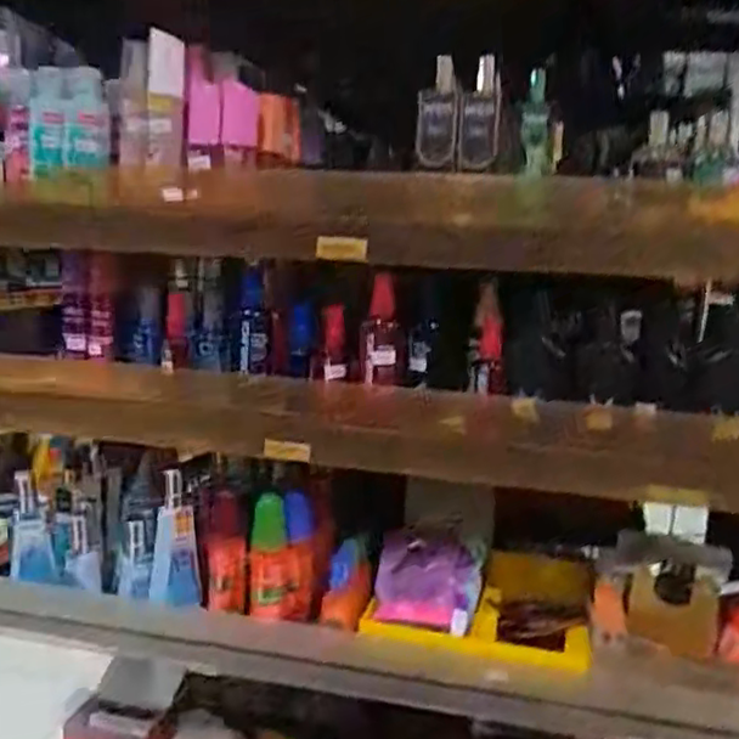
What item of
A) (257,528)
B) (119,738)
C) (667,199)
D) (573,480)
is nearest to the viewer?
(667,199)

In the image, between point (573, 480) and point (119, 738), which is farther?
point (119, 738)

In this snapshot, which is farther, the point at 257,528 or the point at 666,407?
the point at 257,528

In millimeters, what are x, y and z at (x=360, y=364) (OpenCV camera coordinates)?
(-9, -5, 777)

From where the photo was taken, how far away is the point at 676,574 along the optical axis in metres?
0.800

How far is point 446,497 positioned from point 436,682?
7.99 inches

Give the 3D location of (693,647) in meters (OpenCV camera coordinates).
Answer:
(0.314, 0.269, 0.757)

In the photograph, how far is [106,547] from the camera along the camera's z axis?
90.5 cm

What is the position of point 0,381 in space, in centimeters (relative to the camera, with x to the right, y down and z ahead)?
(-42.0, 1.3, 88.9)

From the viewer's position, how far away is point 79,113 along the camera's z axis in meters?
0.843

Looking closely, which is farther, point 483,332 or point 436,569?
point 436,569

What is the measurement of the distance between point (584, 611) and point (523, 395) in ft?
0.869

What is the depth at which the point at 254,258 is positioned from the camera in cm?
82.3

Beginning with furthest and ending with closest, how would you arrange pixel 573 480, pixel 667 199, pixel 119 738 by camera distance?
pixel 119 738 > pixel 573 480 > pixel 667 199

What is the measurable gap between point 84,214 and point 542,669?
2.205 ft

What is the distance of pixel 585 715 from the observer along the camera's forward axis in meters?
0.766

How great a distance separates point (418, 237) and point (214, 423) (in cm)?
29.4

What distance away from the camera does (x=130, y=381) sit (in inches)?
33.38

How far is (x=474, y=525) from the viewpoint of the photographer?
0.924 meters

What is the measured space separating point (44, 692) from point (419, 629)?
1342 mm

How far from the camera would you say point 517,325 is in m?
0.746

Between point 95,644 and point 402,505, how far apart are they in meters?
0.391

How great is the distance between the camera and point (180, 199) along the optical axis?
0.777m
